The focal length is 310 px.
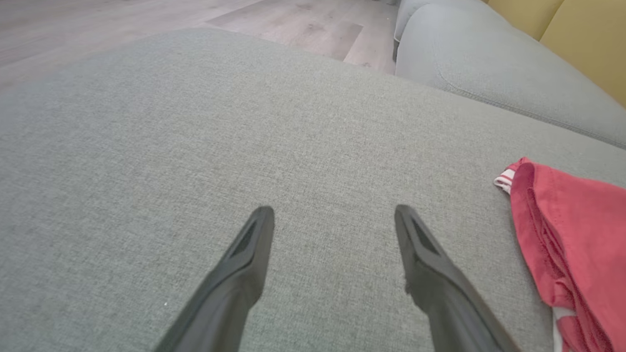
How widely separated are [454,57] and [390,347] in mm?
716

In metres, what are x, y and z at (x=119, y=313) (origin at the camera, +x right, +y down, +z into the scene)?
(-0.092, 0.066, 0.145)

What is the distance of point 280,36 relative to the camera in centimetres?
167.0

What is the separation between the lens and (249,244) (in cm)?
8.7

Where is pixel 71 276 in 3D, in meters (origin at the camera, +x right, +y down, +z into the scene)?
(-0.120, 0.050, 0.152)

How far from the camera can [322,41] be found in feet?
5.772

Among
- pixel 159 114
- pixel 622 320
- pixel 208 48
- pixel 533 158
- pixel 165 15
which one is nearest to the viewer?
pixel 622 320

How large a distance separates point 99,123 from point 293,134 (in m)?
0.145

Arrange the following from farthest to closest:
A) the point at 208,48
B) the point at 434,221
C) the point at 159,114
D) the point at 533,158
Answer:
the point at 208,48
the point at 533,158
the point at 159,114
the point at 434,221

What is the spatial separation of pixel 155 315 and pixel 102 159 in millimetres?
118

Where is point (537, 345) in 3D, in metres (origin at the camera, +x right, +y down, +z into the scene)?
(0.124, 0.094, 0.153)

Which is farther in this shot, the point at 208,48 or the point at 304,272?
the point at 208,48

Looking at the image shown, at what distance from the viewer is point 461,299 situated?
66mm

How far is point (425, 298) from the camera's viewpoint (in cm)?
7.8

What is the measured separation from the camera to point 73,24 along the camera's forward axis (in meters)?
1.289

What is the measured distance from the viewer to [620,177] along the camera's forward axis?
0.986 feet

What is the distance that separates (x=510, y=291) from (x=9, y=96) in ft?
1.313

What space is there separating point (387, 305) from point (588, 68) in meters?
1.307

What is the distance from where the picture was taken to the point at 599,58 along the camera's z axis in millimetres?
939

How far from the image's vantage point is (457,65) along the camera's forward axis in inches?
25.76

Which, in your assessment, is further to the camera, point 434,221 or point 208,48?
point 208,48

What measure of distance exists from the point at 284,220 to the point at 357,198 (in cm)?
5.4

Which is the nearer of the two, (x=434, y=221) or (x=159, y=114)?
(x=434, y=221)
